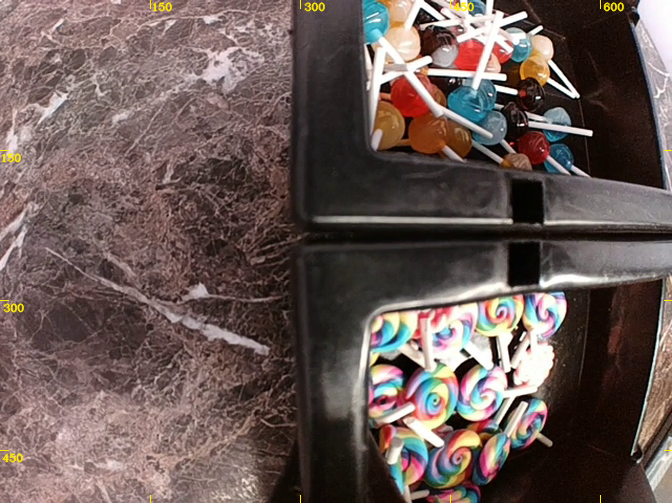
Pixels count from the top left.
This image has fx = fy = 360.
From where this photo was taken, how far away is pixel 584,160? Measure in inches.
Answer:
Seen from the camera, pixel 584,160 lies at a depth of 5.7 inches.
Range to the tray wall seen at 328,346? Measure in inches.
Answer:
The estimated depth of the tray wall seen at 328,346 from the camera is 1.8 inches.
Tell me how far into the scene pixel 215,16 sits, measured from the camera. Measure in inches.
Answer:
Looking through the camera, pixel 215,16 is about 6.4 inches away.
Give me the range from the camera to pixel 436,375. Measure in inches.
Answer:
The scene depth at pixel 436,375 is 4.8 inches.
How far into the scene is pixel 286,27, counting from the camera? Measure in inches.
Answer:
The camera's distance to pixel 286,27 comes out to 6.8 inches.
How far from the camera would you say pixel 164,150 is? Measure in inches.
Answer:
The depth of pixel 164,150 is 6.0 inches.
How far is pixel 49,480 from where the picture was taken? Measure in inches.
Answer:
The range from the camera to pixel 49,480 is 4.7 inches.
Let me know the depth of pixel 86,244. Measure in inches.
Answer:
By my estimate, pixel 86,244 is 5.5 inches from the camera.
